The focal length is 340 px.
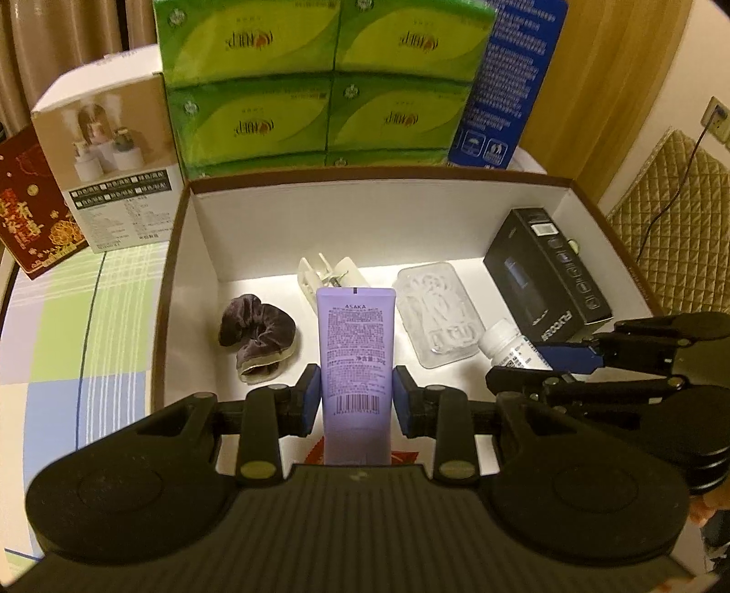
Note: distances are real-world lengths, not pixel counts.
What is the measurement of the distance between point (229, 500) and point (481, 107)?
0.38 m

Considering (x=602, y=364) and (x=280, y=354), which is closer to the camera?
(x=602, y=364)

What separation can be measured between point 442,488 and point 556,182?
1.015 feet

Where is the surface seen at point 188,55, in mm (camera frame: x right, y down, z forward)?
(-121, -168, 177)

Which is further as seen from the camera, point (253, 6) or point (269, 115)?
point (269, 115)

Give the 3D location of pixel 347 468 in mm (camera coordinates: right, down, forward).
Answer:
(-2, 35, 61)

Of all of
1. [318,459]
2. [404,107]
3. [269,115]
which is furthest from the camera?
[404,107]

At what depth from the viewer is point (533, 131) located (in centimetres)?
51.3

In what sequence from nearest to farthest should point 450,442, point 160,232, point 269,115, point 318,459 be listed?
point 450,442
point 318,459
point 269,115
point 160,232

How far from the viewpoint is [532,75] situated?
253 mm

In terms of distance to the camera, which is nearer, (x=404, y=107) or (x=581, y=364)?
(x=581, y=364)

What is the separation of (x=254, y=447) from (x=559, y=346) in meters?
0.18

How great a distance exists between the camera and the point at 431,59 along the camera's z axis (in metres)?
0.23

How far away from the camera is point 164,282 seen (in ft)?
0.52

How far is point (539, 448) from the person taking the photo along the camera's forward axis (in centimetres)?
6.1

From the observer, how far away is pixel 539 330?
0.897 ft

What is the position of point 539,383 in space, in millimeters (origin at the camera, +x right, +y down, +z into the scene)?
(92, 47, 151)

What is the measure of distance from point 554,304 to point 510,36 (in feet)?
0.83

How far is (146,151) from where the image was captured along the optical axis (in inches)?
9.02

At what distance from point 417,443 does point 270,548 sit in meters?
0.22

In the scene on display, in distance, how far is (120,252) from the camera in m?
0.30

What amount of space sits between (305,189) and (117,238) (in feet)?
0.73

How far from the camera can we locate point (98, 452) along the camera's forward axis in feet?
0.17
